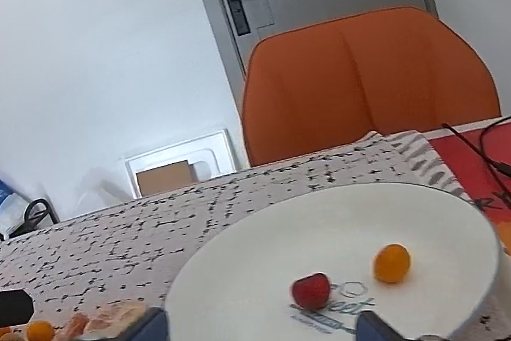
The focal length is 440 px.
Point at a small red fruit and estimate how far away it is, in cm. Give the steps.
Position in the image: (310, 291)
Edge pixels: (293, 299), (330, 287)
Apparent size = √((330 - 293)² + (299 - 287)²) = 39 px
Actual size ≈ 2.4 cm
Depth = focal length · actual size / apparent size = 440 · 2.4 / 39 = 27.1 cm
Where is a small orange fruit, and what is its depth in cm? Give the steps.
Position in the image: (391, 265)
Edge pixels: (385, 283), (398, 244)
Apparent size = √((398 - 385)² + (283 - 244)²) = 41 px
Actual size ≈ 2.5 cm
Depth = focal length · actual size / apparent size = 440 · 2.5 / 41 = 26.8 cm
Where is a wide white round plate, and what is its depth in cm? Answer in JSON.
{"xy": [235, 323], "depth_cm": 27.6}
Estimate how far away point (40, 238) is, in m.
0.585
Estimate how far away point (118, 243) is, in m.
0.466
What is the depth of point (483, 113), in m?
0.692
